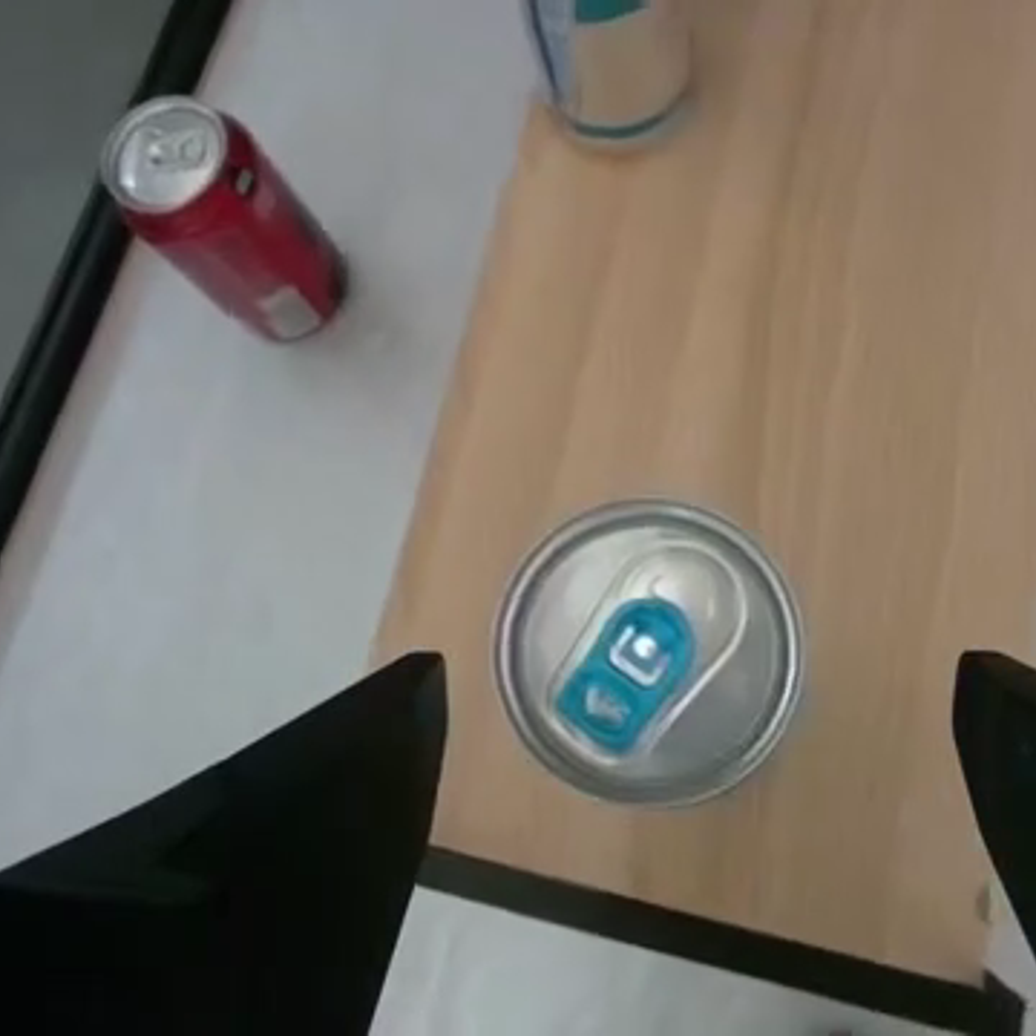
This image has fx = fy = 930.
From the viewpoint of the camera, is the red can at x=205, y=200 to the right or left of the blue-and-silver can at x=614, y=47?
left

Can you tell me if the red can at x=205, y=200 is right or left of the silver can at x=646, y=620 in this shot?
left

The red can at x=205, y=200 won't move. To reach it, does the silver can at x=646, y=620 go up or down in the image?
up

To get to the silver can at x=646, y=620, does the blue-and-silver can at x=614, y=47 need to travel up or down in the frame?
down

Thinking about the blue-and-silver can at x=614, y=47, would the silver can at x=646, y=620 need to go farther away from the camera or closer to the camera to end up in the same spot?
farther

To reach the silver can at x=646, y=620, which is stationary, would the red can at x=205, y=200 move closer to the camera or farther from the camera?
closer

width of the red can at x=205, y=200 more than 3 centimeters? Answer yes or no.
yes

